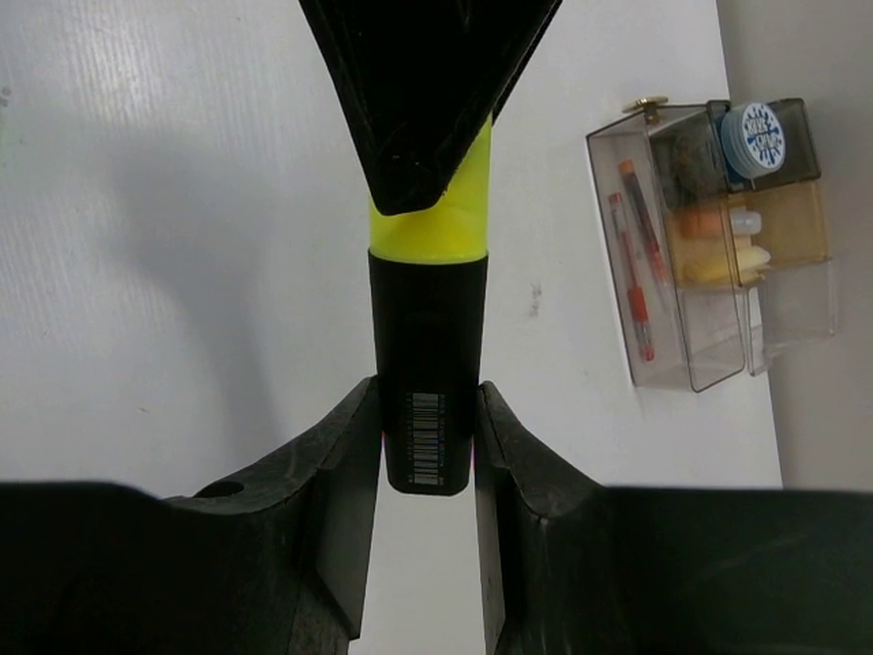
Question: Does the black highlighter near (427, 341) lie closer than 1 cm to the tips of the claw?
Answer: Nope

